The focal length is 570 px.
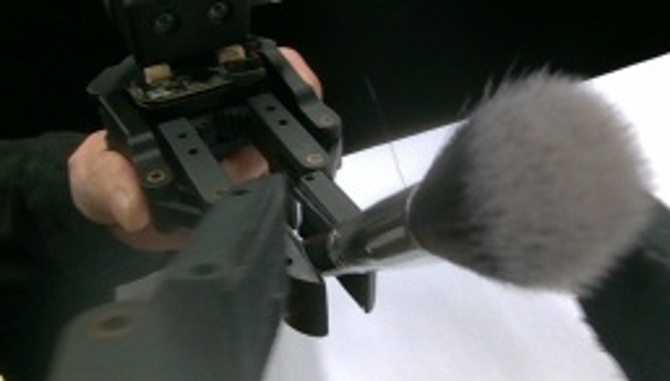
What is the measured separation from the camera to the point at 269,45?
0.760ft

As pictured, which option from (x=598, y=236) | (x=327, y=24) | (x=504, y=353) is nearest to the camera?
(x=598, y=236)

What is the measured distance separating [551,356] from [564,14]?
3.557 ft

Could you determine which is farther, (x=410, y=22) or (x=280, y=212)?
(x=410, y=22)

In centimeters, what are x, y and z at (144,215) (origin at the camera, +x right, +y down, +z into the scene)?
(-6.1, 0.8, 19.0)

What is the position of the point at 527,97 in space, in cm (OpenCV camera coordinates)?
(2.3, -1.1, 6.5)

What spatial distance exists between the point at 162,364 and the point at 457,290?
0.895 ft

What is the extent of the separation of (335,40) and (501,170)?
110.8 centimetres

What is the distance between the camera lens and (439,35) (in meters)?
1.15

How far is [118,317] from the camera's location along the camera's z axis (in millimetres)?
76

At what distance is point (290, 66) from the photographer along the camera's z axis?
0.719 feet

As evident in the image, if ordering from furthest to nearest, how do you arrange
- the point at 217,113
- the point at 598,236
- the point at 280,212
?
1. the point at 217,113
2. the point at 280,212
3. the point at 598,236

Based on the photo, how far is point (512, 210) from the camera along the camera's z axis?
0.06 metres

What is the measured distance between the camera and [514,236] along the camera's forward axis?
6.2 cm

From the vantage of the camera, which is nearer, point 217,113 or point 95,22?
point 217,113

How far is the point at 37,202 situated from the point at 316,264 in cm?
21.9

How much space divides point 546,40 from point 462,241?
1247 millimetres

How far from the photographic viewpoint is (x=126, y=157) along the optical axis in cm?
20.1

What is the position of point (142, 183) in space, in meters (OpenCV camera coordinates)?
(-0.060, -0.002, 0.183)

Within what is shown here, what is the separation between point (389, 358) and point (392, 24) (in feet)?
3.08

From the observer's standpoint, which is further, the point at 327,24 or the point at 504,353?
the point at 327,24

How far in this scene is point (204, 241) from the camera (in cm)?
8.8

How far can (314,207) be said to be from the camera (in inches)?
6.64
